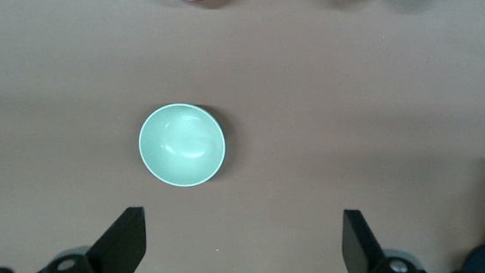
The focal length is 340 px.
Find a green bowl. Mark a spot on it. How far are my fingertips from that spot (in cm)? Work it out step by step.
Where the fingertips would meet: at (247, 216), depth ~ 16.4 cm
Green bowl: at (181, 143), depth ~ 56.6 cm
Forward = object depth - fingertip depth = 56.6 - 16.4 = 40.2 cm
Right of the fingertips ~ -13.7 cm
Down from the fingertips ~ 2.2 cm
Total distance = sqrt(forward**2 + right**2 + down**2) = sqrt(40.2**2 + (-13.7)**2 + 2.2**2) = 42.5 cm
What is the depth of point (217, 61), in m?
0.55
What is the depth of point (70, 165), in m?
0.59
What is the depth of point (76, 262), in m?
0.11
